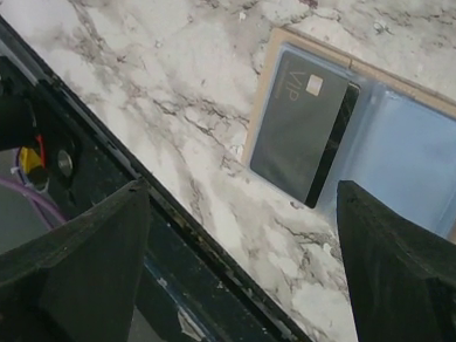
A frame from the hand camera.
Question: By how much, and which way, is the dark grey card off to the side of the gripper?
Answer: right 37 mm

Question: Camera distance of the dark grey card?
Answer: ~273 mm

